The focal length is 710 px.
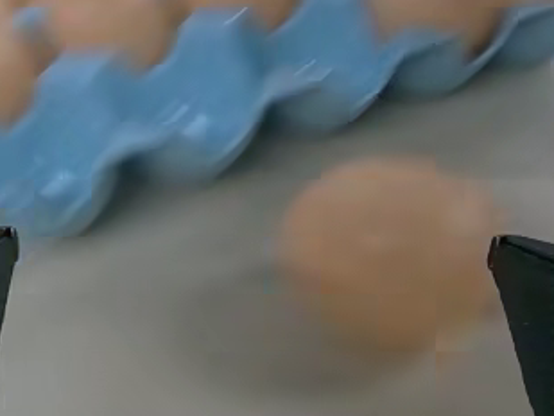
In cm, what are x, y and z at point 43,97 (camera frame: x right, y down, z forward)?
(-6.9, -3.3, 20.4)

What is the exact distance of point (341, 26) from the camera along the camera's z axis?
237 millimetres

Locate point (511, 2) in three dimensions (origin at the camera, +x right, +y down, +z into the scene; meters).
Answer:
(0.077, -0.068, 0.240)

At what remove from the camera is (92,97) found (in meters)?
0.21

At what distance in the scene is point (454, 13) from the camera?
23.4 centimetres

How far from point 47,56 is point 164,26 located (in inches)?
1.54

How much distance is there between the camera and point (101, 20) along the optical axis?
21.9 cm

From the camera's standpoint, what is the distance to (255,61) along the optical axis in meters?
0.23

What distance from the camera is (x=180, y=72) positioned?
0.725 feet

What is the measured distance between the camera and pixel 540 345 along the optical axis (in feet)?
0.31

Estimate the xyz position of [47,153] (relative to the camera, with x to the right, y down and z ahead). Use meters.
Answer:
(-0.069, -0.017, 0.207)

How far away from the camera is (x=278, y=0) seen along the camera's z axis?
242mm

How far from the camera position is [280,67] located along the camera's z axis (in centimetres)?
23.6
